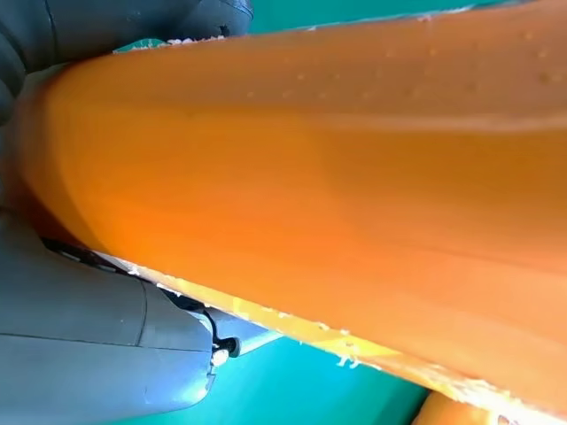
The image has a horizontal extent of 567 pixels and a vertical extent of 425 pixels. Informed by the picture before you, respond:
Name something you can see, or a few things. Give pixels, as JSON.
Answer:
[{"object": "orange bottle wall", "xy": [374, 177]}]

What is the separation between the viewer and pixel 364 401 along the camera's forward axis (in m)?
0.349

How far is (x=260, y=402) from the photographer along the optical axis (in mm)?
274

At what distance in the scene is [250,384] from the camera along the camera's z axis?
26.4cm

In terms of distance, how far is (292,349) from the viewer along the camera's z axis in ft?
0.929

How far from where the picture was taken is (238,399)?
0.858 ft
